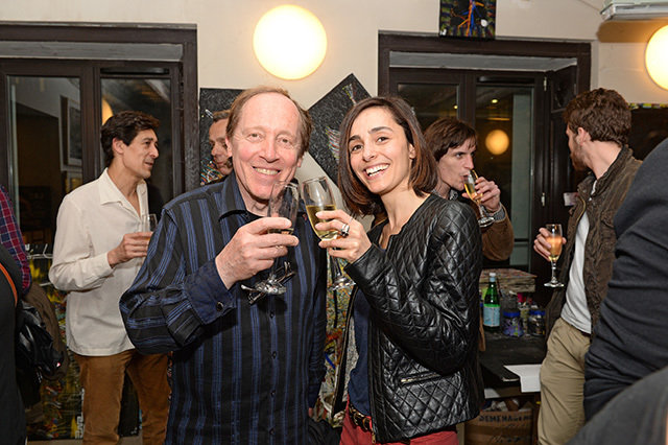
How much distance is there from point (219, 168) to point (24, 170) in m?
1.58

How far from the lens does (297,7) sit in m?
2.92

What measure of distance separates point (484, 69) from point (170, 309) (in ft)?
10.8

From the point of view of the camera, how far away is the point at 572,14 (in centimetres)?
323

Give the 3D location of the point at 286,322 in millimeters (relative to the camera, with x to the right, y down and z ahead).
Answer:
(-136, 286, 1401)

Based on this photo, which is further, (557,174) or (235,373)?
(557,174)

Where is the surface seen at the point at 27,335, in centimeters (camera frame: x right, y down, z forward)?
(-107, 40, 171)

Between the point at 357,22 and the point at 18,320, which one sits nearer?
the point at 18,320

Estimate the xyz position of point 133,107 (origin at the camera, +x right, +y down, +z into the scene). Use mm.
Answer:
(-1436, -824, 3496)

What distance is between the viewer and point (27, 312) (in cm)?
178

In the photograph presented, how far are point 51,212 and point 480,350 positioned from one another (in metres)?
3.03

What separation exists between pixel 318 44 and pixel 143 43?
1071mm

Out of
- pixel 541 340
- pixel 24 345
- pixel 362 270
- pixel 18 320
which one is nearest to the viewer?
pixel 362 270

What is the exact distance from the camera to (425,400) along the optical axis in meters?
1.34

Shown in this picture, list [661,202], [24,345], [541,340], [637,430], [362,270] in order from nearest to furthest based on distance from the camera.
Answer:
[637,430] → [661,202] → [362,270] → [24,345] → [541,340]

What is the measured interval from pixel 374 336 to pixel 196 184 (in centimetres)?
201

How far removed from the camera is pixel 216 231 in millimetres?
1398

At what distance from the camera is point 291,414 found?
1403mm

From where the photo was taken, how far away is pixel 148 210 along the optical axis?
3.06 metres

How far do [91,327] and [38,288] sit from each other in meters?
0.34

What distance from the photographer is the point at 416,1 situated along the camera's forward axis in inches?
121

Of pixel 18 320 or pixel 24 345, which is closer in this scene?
pixel 18 320

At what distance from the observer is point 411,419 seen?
1321 millimetres
